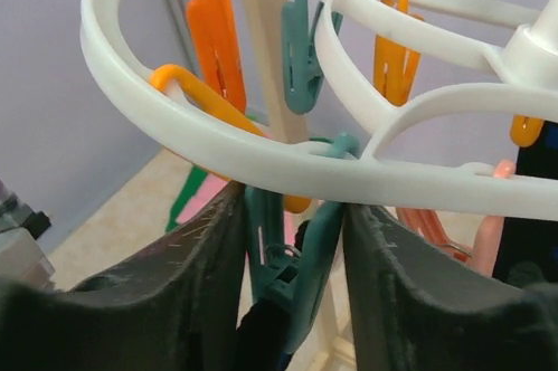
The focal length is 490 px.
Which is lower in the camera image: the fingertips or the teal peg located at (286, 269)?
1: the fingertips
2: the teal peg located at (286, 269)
2
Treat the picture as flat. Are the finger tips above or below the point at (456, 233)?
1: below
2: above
2
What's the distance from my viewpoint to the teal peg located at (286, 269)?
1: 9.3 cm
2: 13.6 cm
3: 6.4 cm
2
